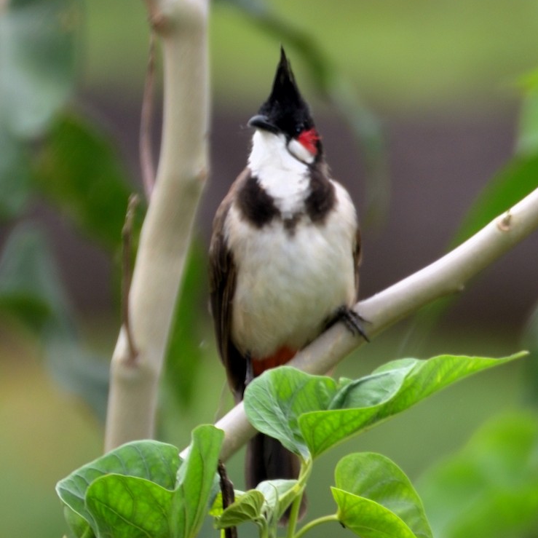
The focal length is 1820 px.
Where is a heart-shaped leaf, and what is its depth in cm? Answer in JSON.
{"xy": [140, 499], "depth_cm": 69.5}
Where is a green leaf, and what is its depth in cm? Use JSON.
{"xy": [349, 399], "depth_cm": 73.4}
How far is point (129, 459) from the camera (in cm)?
70.6
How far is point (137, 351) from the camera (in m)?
0.92
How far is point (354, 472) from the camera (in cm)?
73.8
